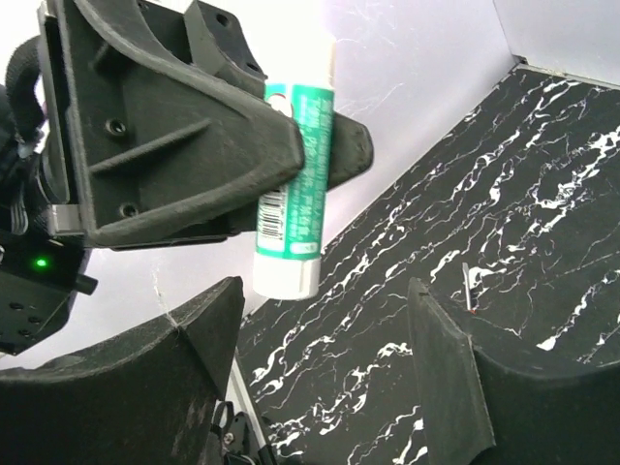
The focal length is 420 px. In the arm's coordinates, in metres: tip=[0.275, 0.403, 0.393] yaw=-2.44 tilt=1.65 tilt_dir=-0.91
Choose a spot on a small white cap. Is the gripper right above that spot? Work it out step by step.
Small white cap: pixel (285, 278)
Spot straight below the gripper: (322, 286)
Gap right in the image ≈ 0.008 m (measured in the arm's xy plane; from this camera angle, the point appears left of the landing spot)
Gap up in the image ≈ -0.020 m
Image right, in the arm's axes = (cos(yaw), sin(yaw)) = (cos(-2.44), sin(-2.44)) = (-0.764, -0.645)
Image up, in the arm's axes = (-sin(yaw), cos(yaw)) = (0.645, -0.764)
Move = gap right * image right + gap up * image up = 0.008 * (-0.764, -0.645) + (-0.020) * (0.645, -0.764) = (-0.019, 0.010) m
Target = tip + move = (0.275, 0.403) + (-0.019, 0.010) = (0.256, 0.413) m
Distance to move = sqrt((-0.019)^2 + 0.010^2) = 0.021 m
Lined up (within 0.02 m)? 0.021 >= 0.02, so no
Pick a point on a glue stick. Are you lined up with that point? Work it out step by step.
Glue stick: pixel (299, 92)
Spot straight below the gripper: (322, 286)
Gap right in the image ≈ 0.031 m (measured in the arm's xy plane; from this camera angle, the point appears left of the landing spot)
Gap up in the image ≈ 0.014 m
Image right, in the arm's axes = (cos(yaw), sin(yaw)) = (cos(-2.44), sin(-2.44)) = (-0.764, -0.645)
Image up, in the arm's axes = (-sin(yaw), cos(yaw)) = (0.645, -0.764)
Move = gap right * image right + gap up * image up = 0.031 * (-0.764, -0.645) + 0.014 * (0.645, -0.764) = (-0.015, -0.031) m
Target = tip + move = (0.275, 0.403) + (-0.015, -0.031) = (0.260, 0.372) m
Distance to move = sqrt((-0.015)^2 + (-0.031)^2) = 0.034 m
Lined up (within 0.02 m)? 0.034 >= 0.02, so no
